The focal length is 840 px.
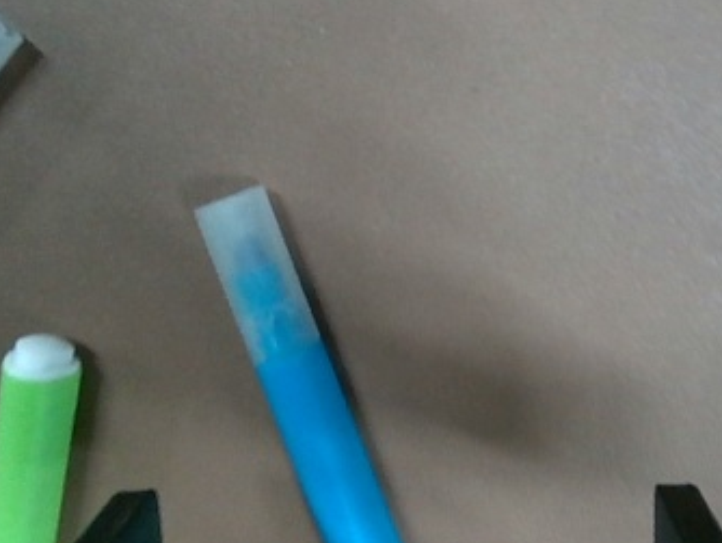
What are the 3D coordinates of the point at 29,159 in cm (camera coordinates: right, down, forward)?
(-7.0, -2.4, 18.5)

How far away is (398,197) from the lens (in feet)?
0.58

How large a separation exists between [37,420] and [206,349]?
1.42 inches

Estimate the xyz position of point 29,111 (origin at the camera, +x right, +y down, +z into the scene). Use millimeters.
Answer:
(-69, -34, 183)

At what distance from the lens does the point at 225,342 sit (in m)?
0.19

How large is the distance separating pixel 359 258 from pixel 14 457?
0.08 metres

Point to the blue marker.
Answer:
(325, 446)

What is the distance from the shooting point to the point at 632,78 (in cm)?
16.5

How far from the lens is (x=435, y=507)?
7.47 inches

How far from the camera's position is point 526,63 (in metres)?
0.17

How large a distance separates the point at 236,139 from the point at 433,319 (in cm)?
5.6

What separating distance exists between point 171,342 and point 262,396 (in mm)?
23

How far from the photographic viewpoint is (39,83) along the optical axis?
18.2 centimetres

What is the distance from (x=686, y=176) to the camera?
0.17m

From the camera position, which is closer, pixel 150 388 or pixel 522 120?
pixel 522 120

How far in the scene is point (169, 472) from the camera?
0.642 ft
